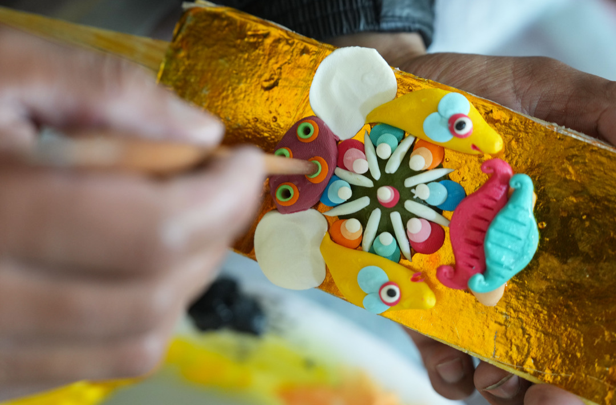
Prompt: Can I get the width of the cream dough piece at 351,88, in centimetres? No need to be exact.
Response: approx. 3 centimetres

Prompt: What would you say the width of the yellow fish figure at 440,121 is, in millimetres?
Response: approx. 17 millimetres

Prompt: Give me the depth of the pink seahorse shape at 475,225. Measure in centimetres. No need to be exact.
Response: approx. 18 centimetres

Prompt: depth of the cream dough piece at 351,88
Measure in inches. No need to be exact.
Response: approx. 8 inches

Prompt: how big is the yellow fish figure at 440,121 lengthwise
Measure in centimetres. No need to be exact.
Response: approx. 4 centimetres

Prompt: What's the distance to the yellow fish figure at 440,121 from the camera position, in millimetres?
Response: approx. 190 millimetres

